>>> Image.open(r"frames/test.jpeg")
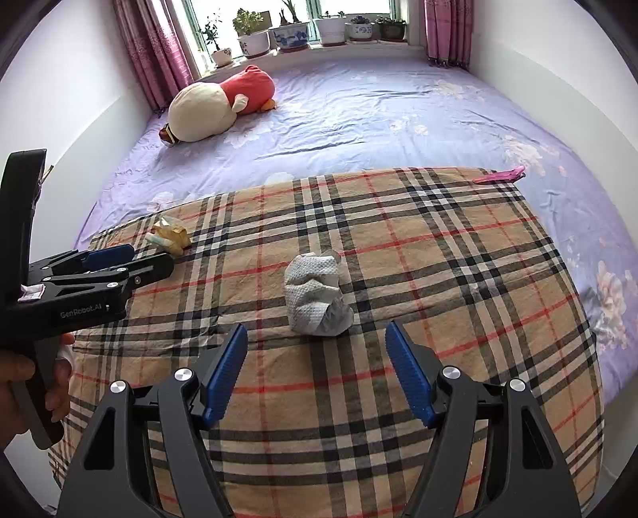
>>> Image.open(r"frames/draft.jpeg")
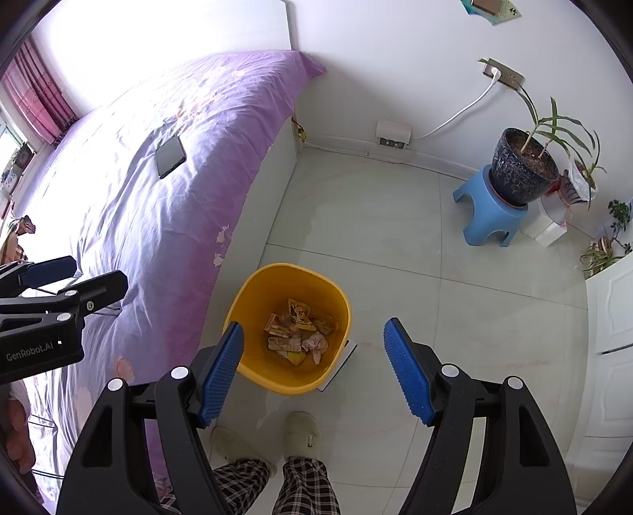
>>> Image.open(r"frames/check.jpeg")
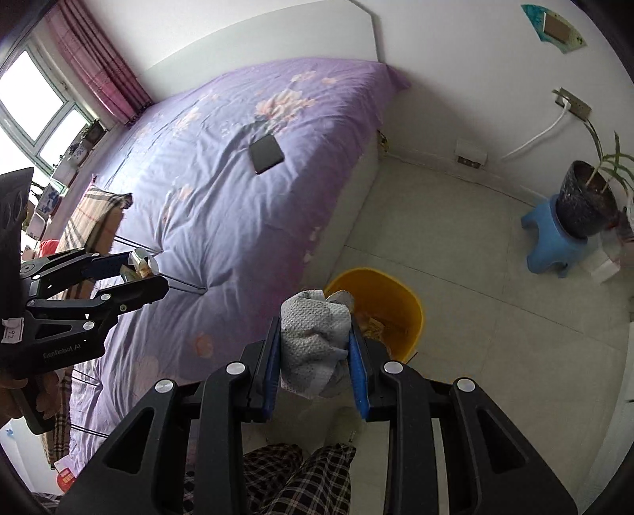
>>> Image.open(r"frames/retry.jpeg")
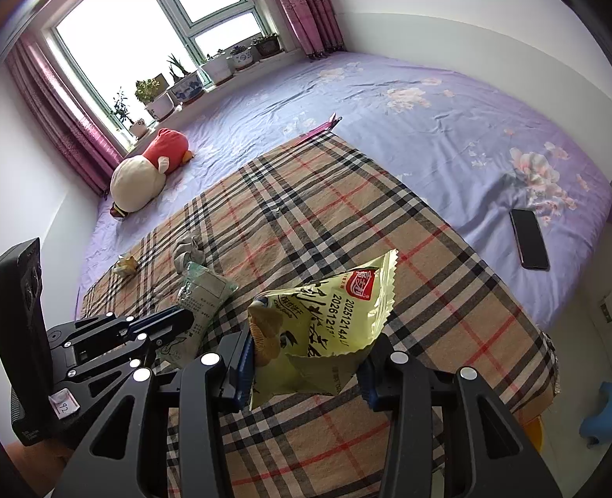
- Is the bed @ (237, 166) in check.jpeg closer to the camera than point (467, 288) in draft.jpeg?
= Yes.
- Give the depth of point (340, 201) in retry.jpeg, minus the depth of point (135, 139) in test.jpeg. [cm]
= -76.9
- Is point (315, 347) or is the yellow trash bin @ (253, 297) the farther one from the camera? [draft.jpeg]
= point (315, 347)
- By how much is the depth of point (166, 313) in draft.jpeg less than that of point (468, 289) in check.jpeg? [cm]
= 40.6
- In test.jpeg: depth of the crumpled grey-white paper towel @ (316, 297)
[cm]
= 13.3
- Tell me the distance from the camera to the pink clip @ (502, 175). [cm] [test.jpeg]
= 20.5
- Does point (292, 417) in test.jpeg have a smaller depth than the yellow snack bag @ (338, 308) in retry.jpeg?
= No.
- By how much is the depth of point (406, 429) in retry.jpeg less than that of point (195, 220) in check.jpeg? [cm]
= 48.0
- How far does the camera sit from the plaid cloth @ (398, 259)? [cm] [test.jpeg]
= 16.6
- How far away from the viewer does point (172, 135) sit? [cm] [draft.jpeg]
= 50.5
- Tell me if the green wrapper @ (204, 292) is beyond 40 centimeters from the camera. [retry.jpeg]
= No.
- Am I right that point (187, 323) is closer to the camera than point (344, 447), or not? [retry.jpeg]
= No.
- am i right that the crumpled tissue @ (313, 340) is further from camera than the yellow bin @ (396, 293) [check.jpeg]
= No.
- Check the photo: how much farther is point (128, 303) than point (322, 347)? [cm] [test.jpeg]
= 4.1
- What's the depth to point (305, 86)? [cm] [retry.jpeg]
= 111.0
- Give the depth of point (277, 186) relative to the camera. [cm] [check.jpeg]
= 48.3
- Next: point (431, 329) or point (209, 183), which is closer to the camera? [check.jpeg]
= point (209, 183)
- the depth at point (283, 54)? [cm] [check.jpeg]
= 76.5
